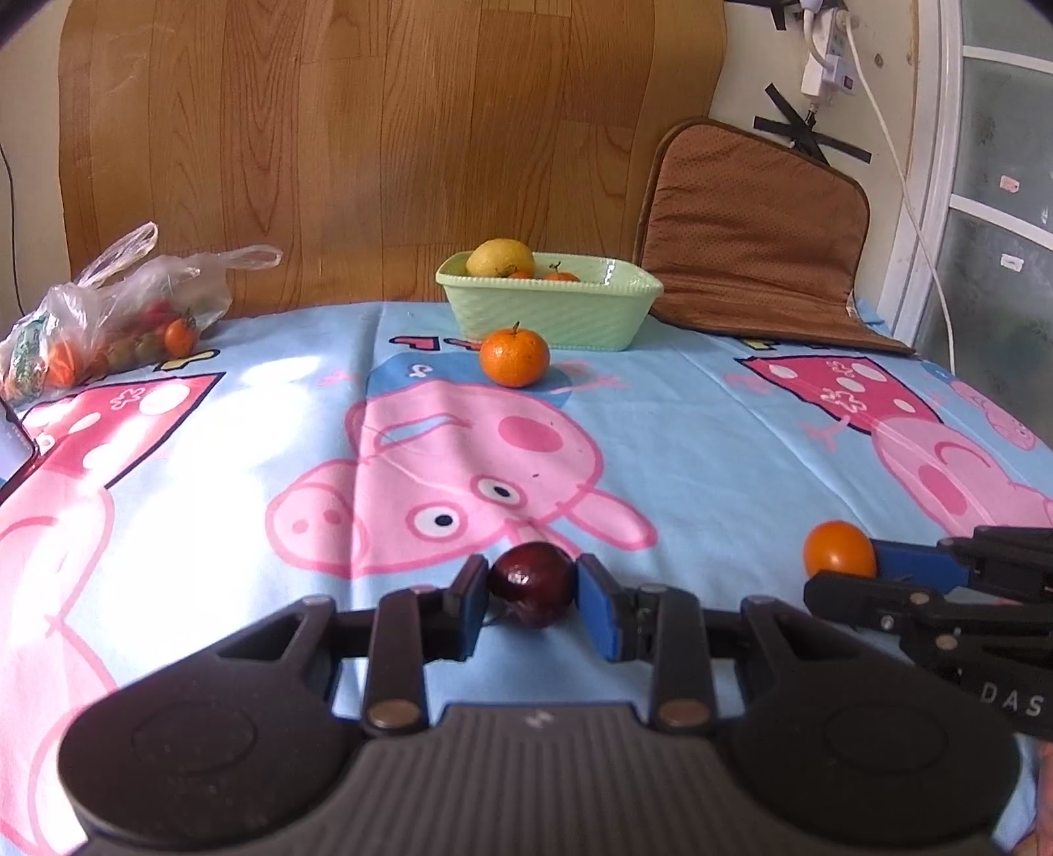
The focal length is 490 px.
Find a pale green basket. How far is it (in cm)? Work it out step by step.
Pixel: (550, 307)
Edge pixels: (446, 294), (650, 306)
Size in pixels = sqrt((650 - 446)^2 + (306 - 294)^2) = 204 px
True size: about 15.0 cm
Distance from the camera = focal length * true size / size in pixels = 490 * 15.0 / 204 = 36.0 cm
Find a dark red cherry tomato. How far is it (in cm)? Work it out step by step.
Pixel: (532, 583)
Edge pixels: (509, 550), (565, 616)
Size in pixels = sqrt((565 - 509)^2 + (616 - 550)^2) = 87 px
True size: about 2.6 cm
Distance from the camera = focal length * true size / size in pixels = 490 * 2.6 / 87 = 14.6 cm
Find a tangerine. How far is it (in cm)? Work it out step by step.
Pixel: (514, 356)
Edge pixels: (482, 369), (547, 346)
Size in pixels = sqrt((547 - 482)^2 + (369 - 346)^2) = 69 px
True size: about 4.1 cm
Distance from the camera = focal length * true size / size in pixels = 490 * 4.1 / 69 = 29.1 cm
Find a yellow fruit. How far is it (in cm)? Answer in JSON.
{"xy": [501, 259], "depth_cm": 41.1}
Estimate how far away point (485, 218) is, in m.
0.48
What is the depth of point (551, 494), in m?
0.22
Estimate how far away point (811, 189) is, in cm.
50.6
